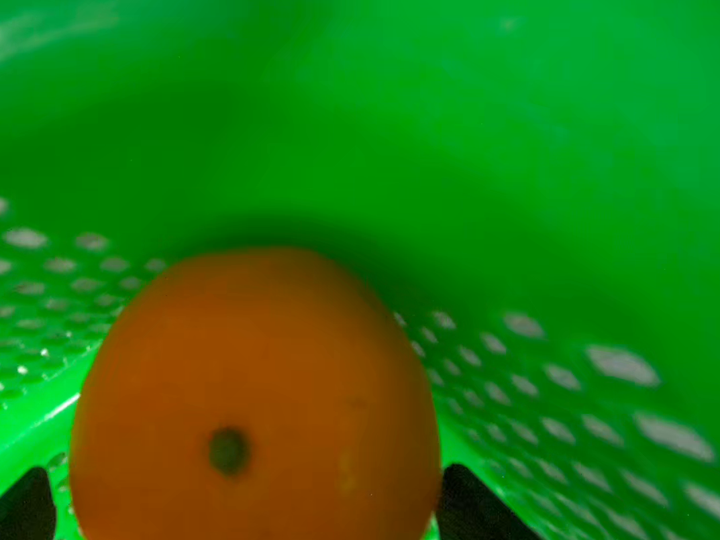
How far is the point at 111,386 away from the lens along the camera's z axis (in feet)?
0.250

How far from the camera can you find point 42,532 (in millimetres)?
75

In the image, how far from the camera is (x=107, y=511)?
0.247 ft

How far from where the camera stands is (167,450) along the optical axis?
0.245 ft

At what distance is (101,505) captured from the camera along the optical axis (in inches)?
2.97

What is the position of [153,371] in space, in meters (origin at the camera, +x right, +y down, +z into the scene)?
(-0.037, 0.017, 0.075)

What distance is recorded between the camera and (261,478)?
7.6cm

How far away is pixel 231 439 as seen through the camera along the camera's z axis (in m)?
0.075

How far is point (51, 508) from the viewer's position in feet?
0.260

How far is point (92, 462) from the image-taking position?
0.248 feet
